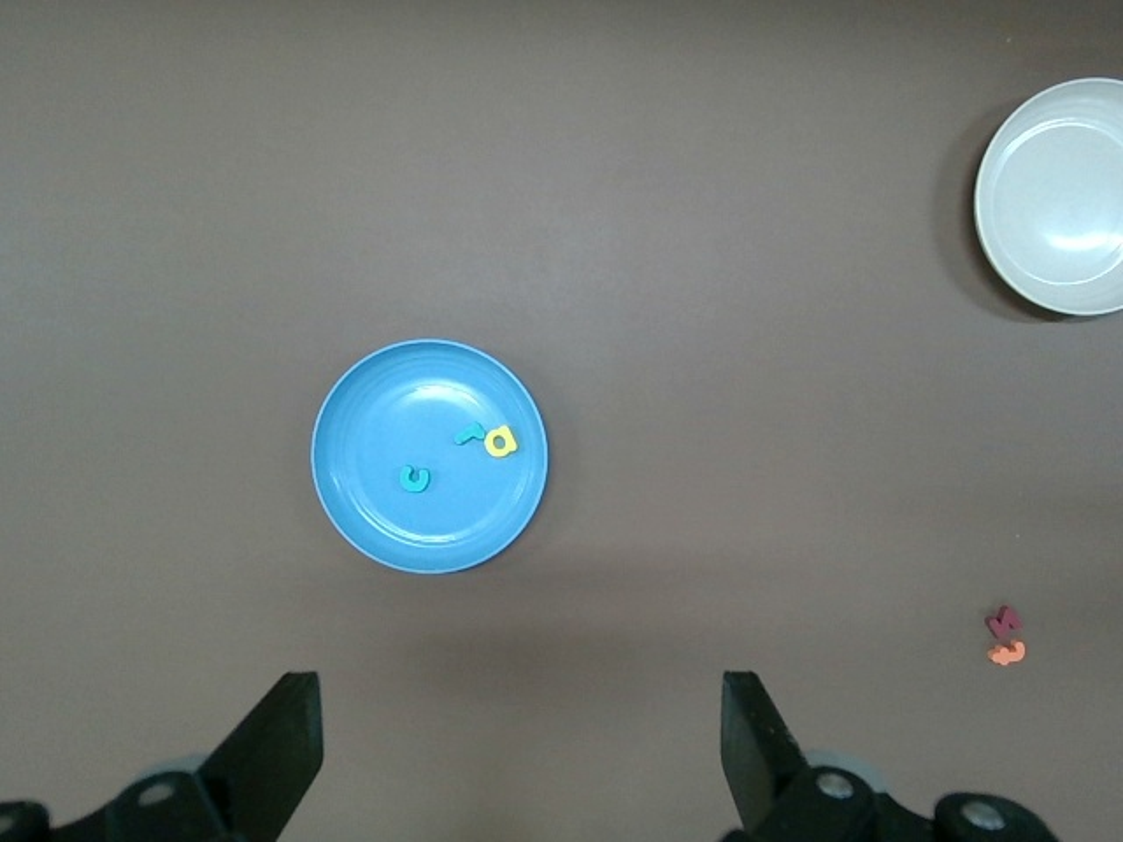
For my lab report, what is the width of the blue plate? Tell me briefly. Around 197 mm across.
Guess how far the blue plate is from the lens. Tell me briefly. Maybe 587 mm.
